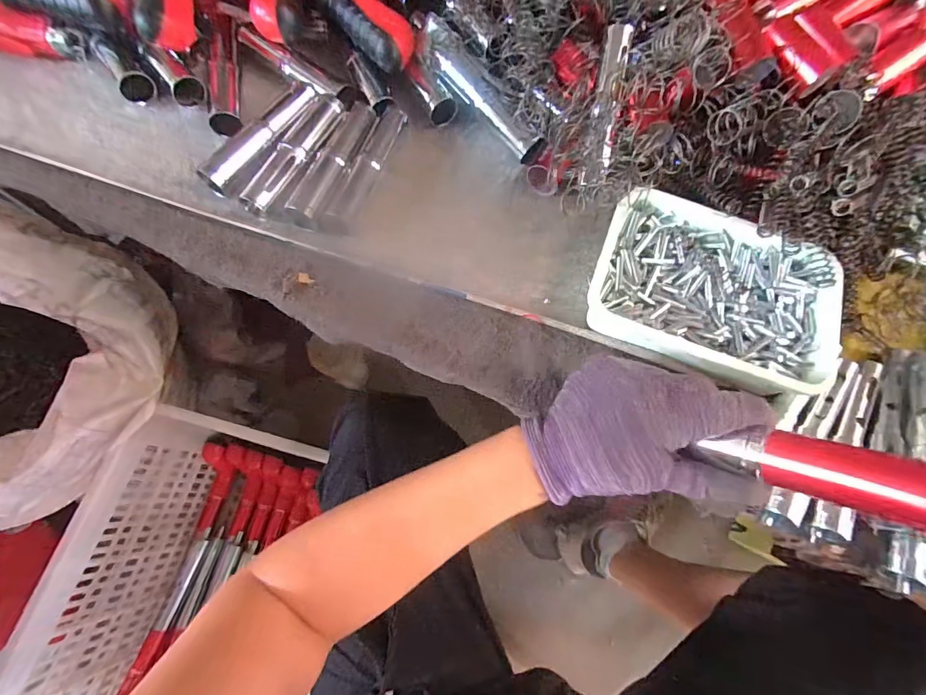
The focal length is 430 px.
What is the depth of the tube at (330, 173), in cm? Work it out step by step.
Edge pixels: (370, 107), (293, 222)
Real size: about 11.7 cm
Apparent size = sqrt((370 - 293)^2 + (222 - 107)^2) = 138 px
Depth = focal length * real size / apparent size = 430 * 11.7 / 138 = 36.5 cm
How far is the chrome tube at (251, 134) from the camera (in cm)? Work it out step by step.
Edge pixels: (306, 85), (208, 185)
Real size: about 12.1 cm
Apparent size = sqrt((306 - 208)^2 + (185 - 85)^2) = 140 px
Depth = focal length * real size / apparent size = 430 * 12.1 / 140 = 37.2 cm
